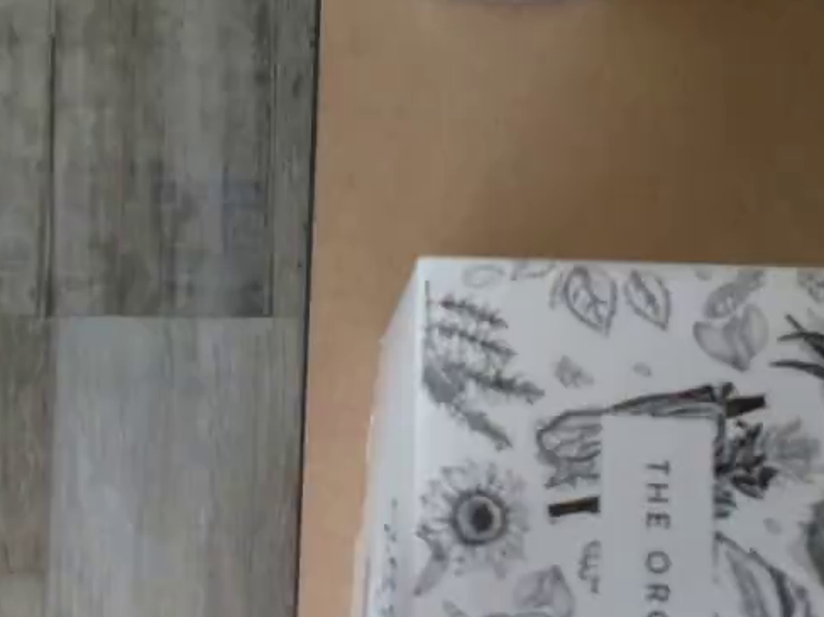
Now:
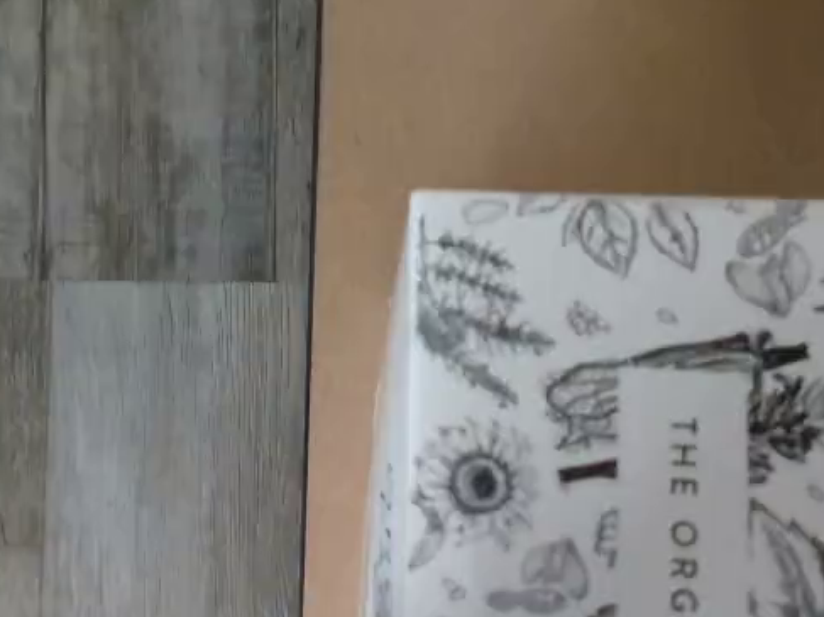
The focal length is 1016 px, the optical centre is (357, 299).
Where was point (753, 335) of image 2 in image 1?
[718, 387]
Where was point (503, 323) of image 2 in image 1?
[499, 375]
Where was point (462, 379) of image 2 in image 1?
[463, 425]
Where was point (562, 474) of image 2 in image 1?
[551, 509]
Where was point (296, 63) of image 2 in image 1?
[294, 109]
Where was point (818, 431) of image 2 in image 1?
[774, 472]
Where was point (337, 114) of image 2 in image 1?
[335, 161]
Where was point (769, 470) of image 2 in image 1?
[731, 506]
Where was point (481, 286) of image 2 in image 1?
[479, 342]
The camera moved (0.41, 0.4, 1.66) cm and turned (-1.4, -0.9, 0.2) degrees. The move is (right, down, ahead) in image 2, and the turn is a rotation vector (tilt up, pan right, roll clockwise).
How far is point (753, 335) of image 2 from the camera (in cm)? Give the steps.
Match in image 1: (718, 387)
Lens distortion: small
With the camera's turn undone = (718, 387) rotated by (1.4, 0.9, -0.2) degrees = (736, 361)
Disparity in y = 361 - 335 = 26 px
Pixels from centre = 361 - 299 = 62 px
Depth = (focal length × move down - pixels from centre × move ahead) / disparity = (1016 × 0.4 - 62 × 1.66) / 26 = (406.4 - 102.92) / 26 = 303.48 / 26 = 11.7 cm
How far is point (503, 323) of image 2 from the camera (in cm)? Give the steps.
Match in image 1: (499, 375)
Lens distortion: small
With the camera's turn undone = (499, 375) rotated by (1.4, 0.9, -0.2) degrees = (515, 350)
Disparity in y = 350 - 323 = 27 px
Pixels from centre = 350 - 299 = 51 px
Depth = (focal length × move down - pixels from centre × move ahead) / disparity = (1016 × 0.4 - 51 × 1.66) / 27 = (406.4 - 84.66) / 27 = 321.74 / 27 = 11.9 cm
